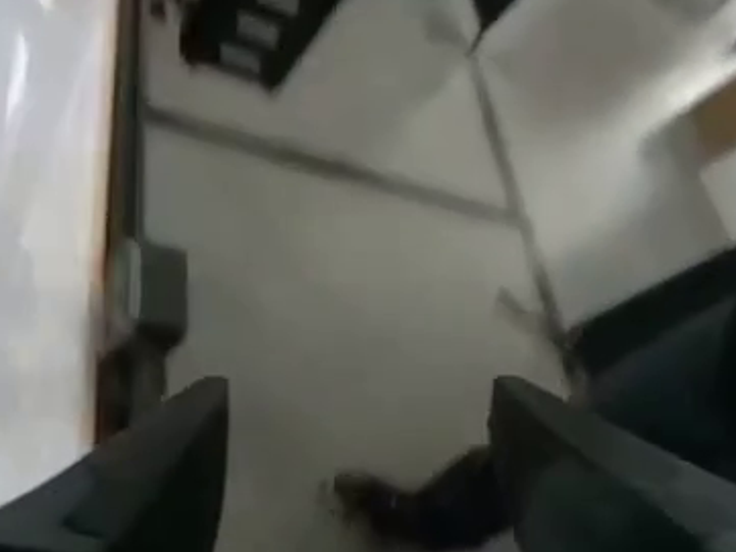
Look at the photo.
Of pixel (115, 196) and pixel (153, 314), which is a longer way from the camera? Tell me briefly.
Between pixel (115, 196) and pixel (153, 314), the object deeper in the scene is pixel (115, 196).
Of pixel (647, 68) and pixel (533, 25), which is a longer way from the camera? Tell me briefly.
Between pixel (647, 68) and pixel (533, 25), the object deeper in the scene is pixel (647, 68).
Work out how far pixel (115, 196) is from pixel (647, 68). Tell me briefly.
Measured in 3D, the distance from pixel (115, 196) to pixel (647, 68) is 4.02 m.
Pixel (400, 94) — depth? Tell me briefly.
The z-distance from the camera to pixel (400, 94) is 2.31 m.
